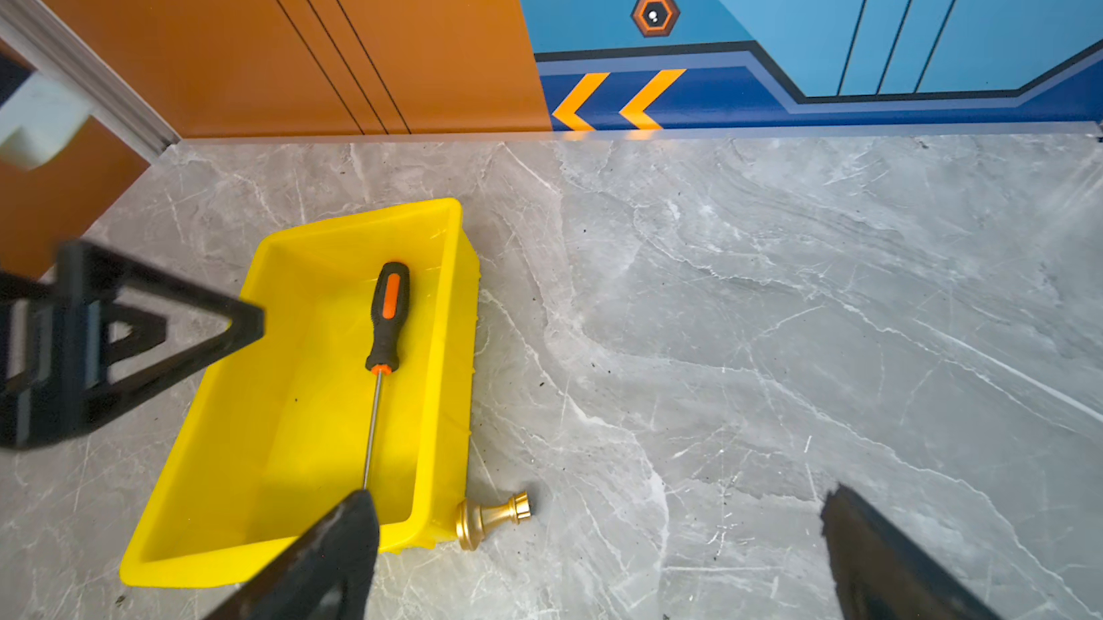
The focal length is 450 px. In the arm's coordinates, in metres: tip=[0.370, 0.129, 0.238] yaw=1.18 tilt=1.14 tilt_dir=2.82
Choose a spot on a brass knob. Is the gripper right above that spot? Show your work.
Brass knob: pixel (490, 519)
Where the gripper would land: (657, 587)
Error right in the image: about -0.105 m
Error up in the image: about 0.036 m
Image right, in the arm's axes = (cos(yaw), sin(yaw)) = (cos(1.18), sin(1.18)) = (0.381, 0.925)
Image up, in the arm's axes = (-sin(yaw), cos(yaw)) = (-0.925, 0.381)
Move = error right * image right + error up * image up = -0.105 * (0.381, 0.925) + 0.036 * (-0.925, 0.381) = (-0.073, -0.083) m
Target = tip + move = (0.370, 0.129) + (-0.073, -0.083) = (0.297, 0.046) m
Distance to move = sqrt((-0.073)^2 + (-0.083)^2) = 0.111 m
Lined up (within 0.02 m)? 0.111 >= 0.02, so no
